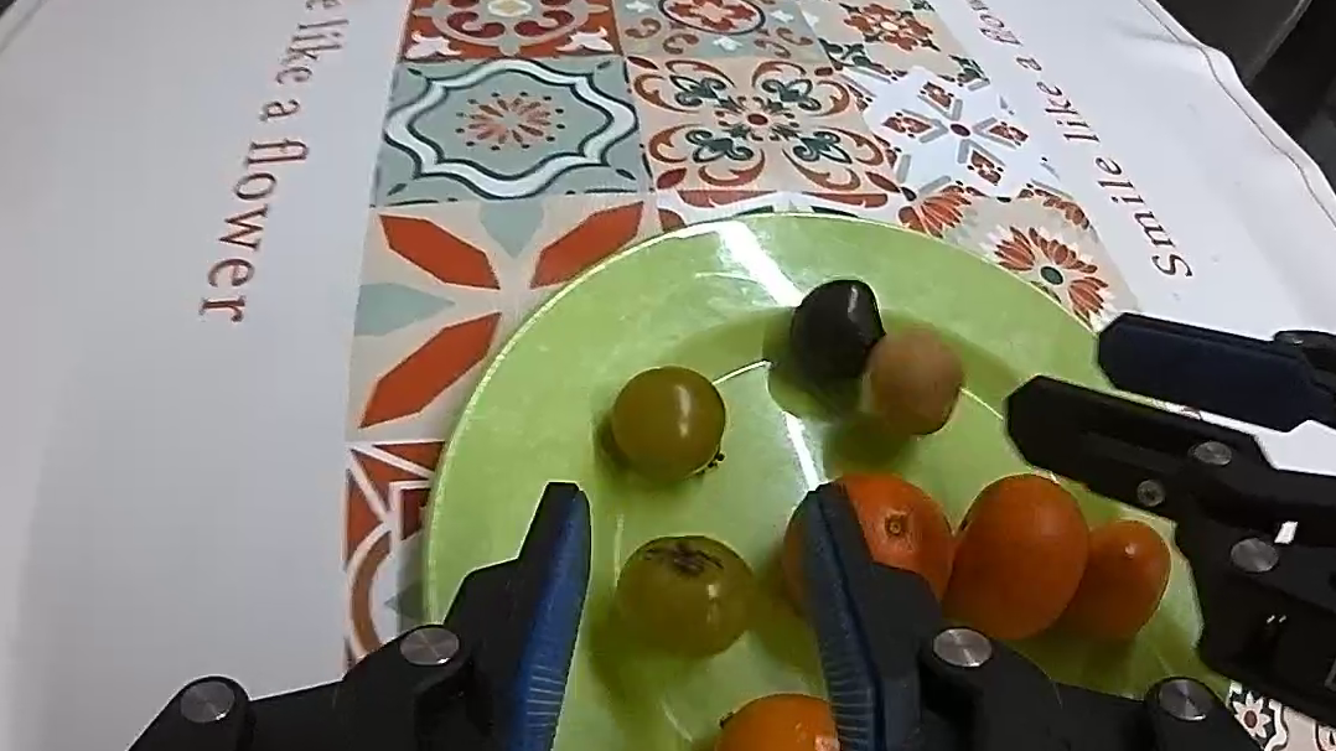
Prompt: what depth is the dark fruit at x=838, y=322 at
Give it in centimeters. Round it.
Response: 21 cm.

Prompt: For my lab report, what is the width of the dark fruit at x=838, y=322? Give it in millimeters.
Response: 26 mm.

